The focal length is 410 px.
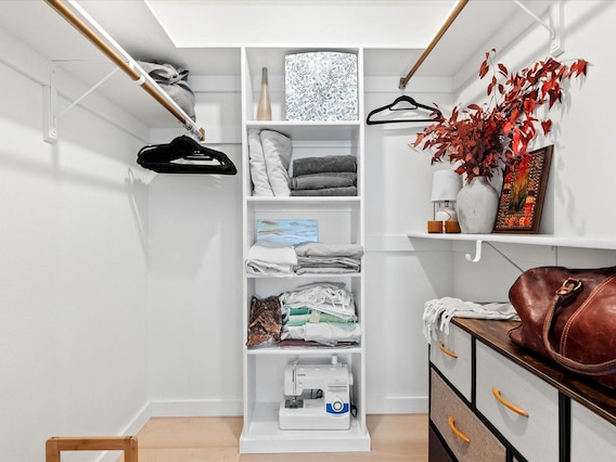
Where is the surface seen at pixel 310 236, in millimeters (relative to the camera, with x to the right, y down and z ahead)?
(17, 37, 2473)

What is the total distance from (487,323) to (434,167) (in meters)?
1.36

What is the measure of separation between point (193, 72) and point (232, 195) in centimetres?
78

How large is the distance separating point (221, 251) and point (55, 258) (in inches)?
40.8

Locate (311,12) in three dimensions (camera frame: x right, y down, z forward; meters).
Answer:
(0.02, -1.28, 2.38)

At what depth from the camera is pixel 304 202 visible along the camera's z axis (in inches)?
88.4

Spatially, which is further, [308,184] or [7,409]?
[308,184]

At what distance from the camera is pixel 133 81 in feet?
5.56

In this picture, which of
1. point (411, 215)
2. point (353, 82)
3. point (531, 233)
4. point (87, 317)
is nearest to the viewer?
point (531, 233)

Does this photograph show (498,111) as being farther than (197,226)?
No

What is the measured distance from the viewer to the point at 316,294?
90.2 inches

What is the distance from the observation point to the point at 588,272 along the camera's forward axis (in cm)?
100

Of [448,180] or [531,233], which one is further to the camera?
[448,180]

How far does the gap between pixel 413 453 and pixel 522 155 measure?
61.4 inches

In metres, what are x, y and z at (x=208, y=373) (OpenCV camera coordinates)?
(-0.62, 0.89, 2.55)

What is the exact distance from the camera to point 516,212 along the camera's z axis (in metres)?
1.62

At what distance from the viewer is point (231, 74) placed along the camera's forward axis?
8.24 ft

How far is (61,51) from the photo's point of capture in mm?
1478

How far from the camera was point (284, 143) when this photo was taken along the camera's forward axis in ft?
7.44

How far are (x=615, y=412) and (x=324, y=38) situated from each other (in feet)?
7.44

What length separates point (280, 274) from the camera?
2122 mm

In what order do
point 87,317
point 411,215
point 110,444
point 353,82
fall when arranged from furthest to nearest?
1. point 411,215
2. point 353,82
3. point 87,317
4. point 110,444

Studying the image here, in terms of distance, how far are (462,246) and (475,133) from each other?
0.84 metres
